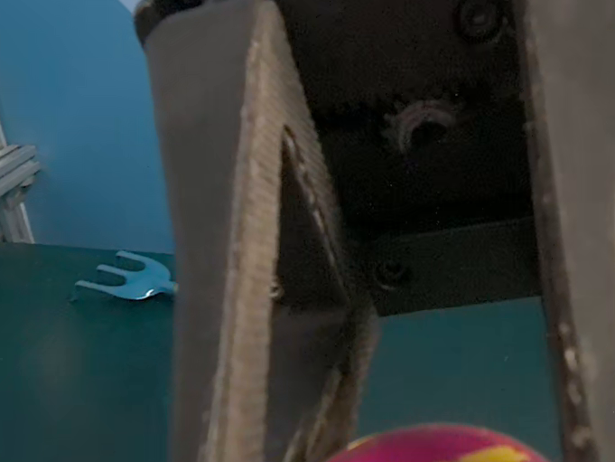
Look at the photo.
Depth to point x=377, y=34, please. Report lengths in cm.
9.5
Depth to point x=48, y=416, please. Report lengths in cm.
53.6
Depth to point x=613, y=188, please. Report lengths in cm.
6.1
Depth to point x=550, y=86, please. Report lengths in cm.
6.8
